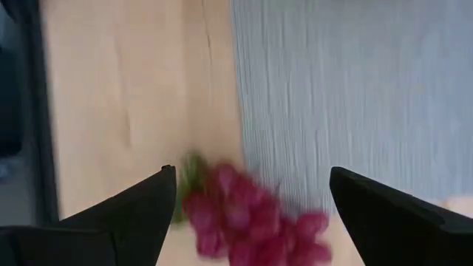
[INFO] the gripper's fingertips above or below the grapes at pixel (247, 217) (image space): above
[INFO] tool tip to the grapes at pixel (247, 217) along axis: 4.3 cm
